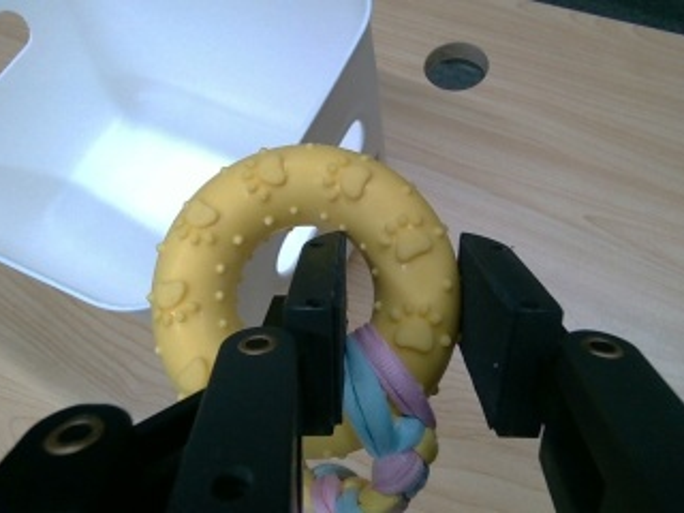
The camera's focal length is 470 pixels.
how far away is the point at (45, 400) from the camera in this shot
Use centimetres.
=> 31.7 centimetres.
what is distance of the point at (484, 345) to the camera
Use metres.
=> 0.083 metres.
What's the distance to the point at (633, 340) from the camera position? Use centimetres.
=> 26.1 centimetres.
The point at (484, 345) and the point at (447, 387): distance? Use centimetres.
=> 20.0 centimetres.
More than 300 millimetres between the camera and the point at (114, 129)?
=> Yes.
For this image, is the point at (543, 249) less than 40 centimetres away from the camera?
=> Yes.
